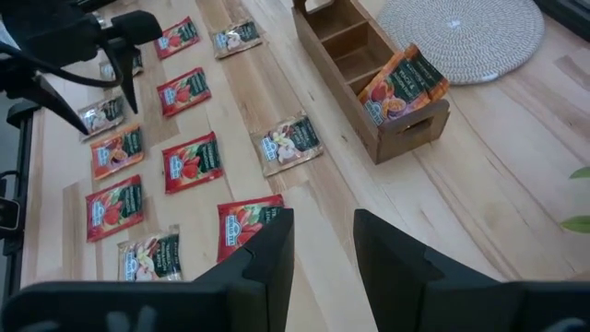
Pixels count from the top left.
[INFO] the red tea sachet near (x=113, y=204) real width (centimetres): 7.4
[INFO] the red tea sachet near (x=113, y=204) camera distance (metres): 0.373
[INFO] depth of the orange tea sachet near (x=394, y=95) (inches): 12.1
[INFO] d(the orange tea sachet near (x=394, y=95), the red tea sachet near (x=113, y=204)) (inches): 14.0
